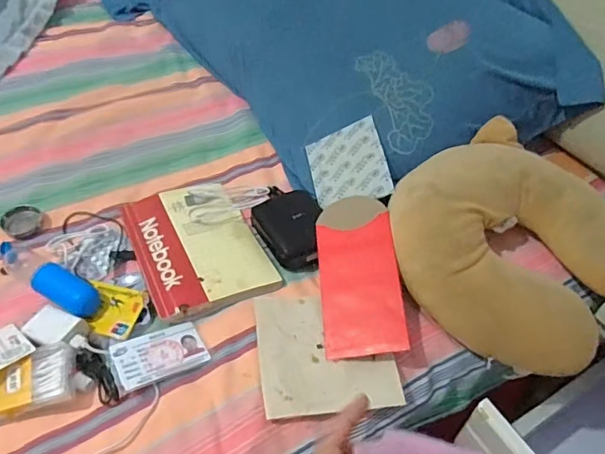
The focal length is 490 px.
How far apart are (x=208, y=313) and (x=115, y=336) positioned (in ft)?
0.312

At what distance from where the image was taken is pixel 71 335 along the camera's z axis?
0.490 m

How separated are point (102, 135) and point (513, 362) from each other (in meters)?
0.627

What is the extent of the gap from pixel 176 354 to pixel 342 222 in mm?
236

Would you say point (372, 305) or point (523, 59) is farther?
point (523, 59)

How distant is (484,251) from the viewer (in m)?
0.535

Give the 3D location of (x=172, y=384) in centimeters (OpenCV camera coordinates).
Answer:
(-12.5, 15.1, 47.5)

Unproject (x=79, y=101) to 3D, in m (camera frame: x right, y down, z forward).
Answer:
(-0.366, -0.205, 0.809)

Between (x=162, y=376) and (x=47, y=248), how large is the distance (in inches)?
8.92

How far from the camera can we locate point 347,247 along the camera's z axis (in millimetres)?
565

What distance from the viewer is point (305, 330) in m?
0.526

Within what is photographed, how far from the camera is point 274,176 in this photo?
700 mm

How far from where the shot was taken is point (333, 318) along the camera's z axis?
0.530 m

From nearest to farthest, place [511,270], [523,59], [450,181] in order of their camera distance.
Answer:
[511,270] → [450,181] → [523,59]

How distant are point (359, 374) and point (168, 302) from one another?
0.212 meters

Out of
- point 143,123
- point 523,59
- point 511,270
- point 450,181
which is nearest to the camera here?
point 511,270

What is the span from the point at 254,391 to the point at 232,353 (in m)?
0.046

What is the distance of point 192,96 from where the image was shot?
32.71 inches

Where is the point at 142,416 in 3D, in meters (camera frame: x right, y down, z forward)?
(-0.147, 0.174, 0.454)

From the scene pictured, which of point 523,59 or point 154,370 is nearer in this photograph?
point 154,370

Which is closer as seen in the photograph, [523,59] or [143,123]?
[523,59]

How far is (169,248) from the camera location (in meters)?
0.577

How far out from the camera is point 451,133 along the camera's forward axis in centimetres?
65.5
